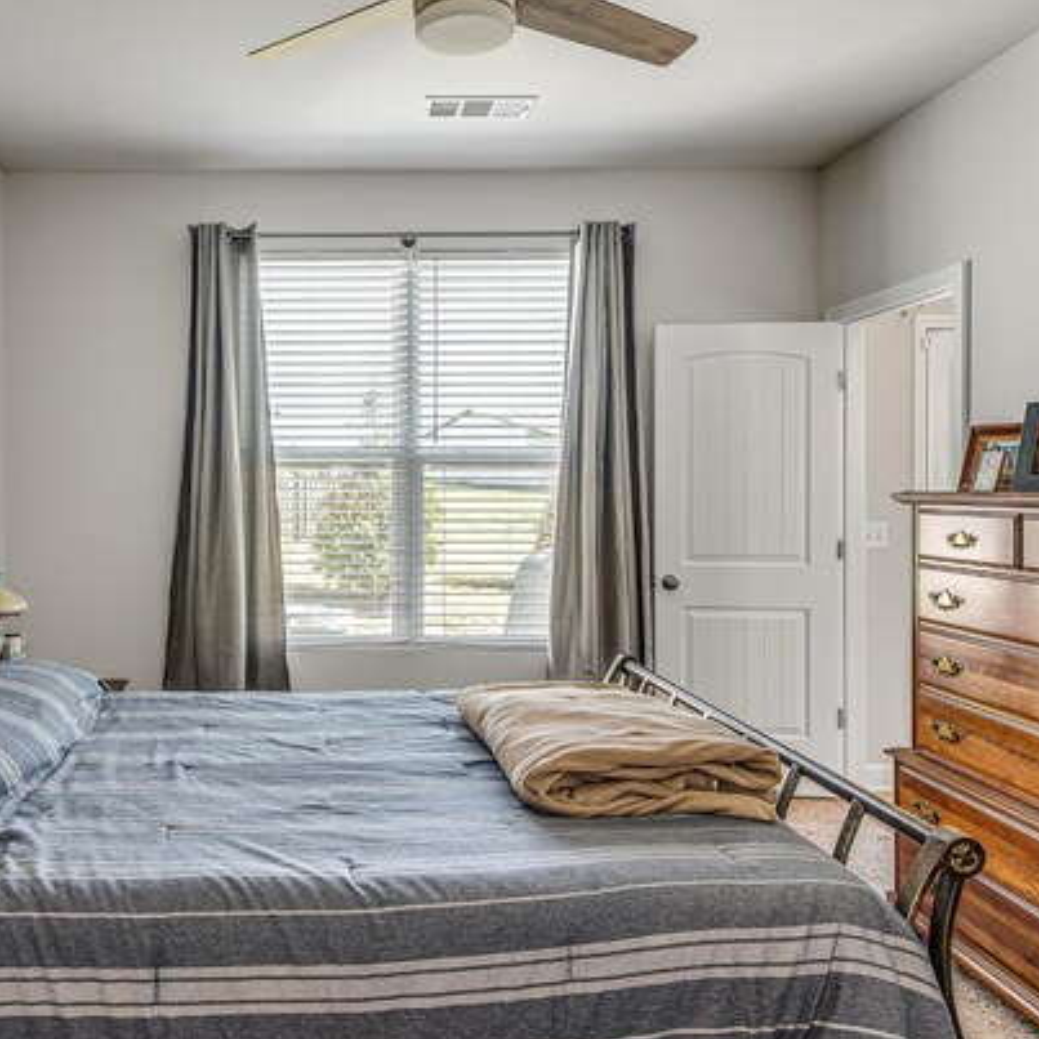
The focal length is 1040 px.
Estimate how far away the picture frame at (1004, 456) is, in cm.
319.2
